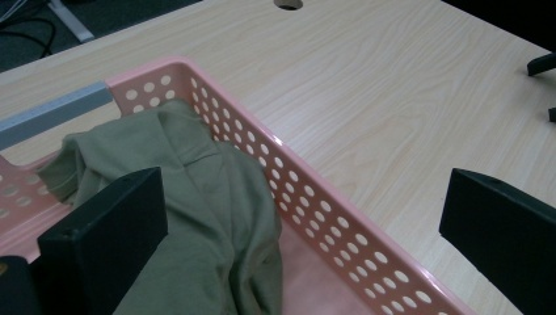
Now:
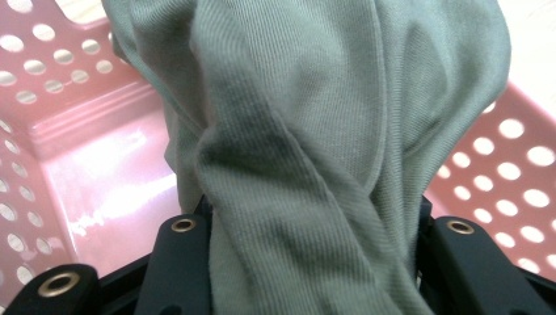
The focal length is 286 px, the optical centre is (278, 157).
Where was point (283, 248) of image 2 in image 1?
out of view
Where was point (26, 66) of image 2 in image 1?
out of view
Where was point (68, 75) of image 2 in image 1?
[13, 204]
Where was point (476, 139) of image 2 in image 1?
[314, 210]
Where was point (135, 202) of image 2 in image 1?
hidden
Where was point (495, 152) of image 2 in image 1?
[325, 218]
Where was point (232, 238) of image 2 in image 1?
out of view
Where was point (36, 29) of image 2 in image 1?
out of view
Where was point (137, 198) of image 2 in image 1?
hidden
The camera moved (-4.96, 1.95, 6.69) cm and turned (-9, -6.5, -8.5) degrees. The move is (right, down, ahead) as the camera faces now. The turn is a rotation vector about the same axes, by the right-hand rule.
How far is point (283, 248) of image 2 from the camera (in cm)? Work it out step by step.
Match in image 1: out of view, so can't triangulate
Depth by eye: about 5.7 cm
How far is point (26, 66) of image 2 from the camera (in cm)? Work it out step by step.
Match in image 1: out of view, so can't triangulate
Depth by eye: about 15.2 cm
